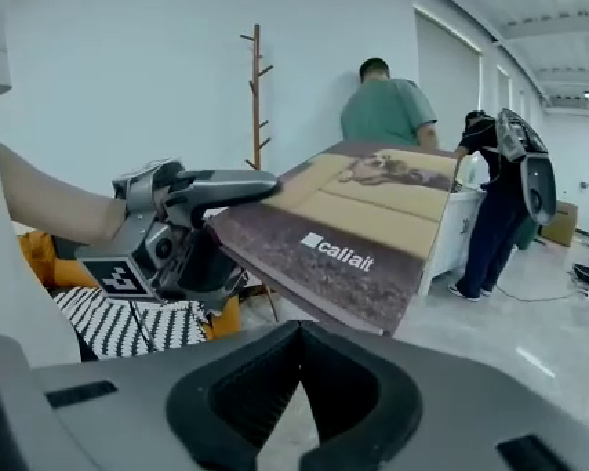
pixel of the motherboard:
motherboard not visible
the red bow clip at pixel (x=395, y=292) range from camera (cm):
red bow clip not found
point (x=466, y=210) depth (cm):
122.4
